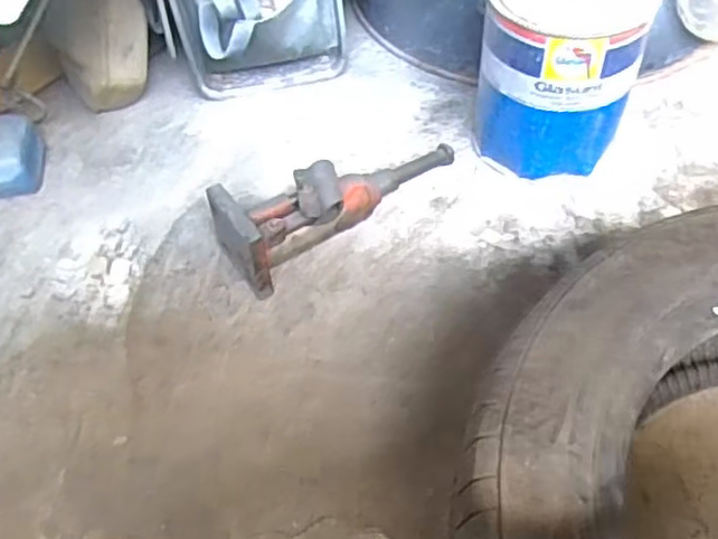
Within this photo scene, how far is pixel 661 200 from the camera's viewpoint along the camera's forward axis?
0.79 meters

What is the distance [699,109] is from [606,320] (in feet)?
1.75

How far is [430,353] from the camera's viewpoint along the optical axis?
67.9 centimetres

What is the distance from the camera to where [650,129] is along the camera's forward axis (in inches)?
34.29

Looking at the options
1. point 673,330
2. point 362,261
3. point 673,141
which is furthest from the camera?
point 673,141

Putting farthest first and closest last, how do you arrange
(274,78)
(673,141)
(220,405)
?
1. (274,78)
2. (673,141)
3. (220,405)

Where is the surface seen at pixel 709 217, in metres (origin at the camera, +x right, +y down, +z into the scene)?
(0.267, -0.040, 0.542)

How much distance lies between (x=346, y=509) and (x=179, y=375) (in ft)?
0.69

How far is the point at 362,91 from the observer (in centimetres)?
95.3

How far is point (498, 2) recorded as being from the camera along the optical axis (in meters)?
0.71

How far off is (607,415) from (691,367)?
208 millimetres

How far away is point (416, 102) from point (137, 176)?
14.48 inches

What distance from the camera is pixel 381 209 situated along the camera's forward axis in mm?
808

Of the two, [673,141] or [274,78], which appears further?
[274,78]

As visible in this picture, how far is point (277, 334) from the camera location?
0.70m

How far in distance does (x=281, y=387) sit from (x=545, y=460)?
1.002ft

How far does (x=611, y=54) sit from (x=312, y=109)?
0.39m

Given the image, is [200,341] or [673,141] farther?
[673,141]

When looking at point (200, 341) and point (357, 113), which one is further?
point (357, 113)

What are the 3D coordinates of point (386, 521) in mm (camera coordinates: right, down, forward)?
(22, 206, 582)

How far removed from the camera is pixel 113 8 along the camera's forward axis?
2.762 feet

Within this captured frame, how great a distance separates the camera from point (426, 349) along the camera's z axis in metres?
0.68

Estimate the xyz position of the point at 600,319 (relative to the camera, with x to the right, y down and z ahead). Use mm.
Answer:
(164, 34, 486)
